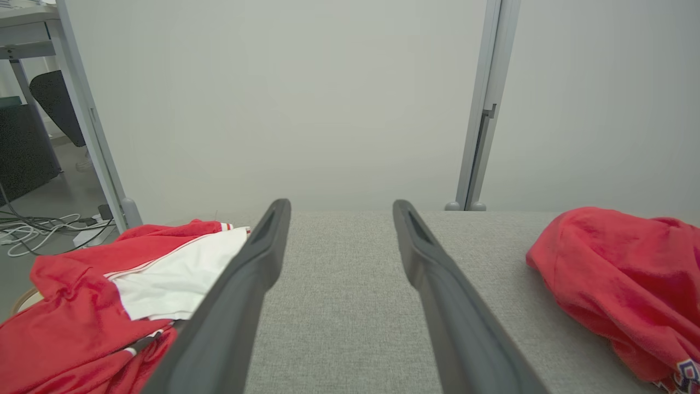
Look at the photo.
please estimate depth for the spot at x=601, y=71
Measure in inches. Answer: Maybe 23.1 inches.
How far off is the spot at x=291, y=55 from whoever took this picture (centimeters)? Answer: 60.4 centimeters from the camera.
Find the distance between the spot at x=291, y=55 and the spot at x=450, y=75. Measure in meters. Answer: About 0.367 meters.
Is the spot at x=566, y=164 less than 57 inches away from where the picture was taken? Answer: yep
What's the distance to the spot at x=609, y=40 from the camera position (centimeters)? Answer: 56.0 centimeters or so.
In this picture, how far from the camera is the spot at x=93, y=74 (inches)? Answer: Maybe 24.9 inches.
